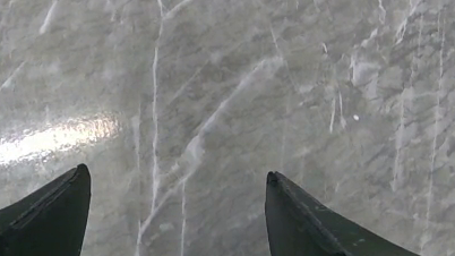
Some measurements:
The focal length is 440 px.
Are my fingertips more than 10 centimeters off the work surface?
Yep
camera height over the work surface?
About 30.2 centimeters
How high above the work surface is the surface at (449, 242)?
About 0.0 centimeters
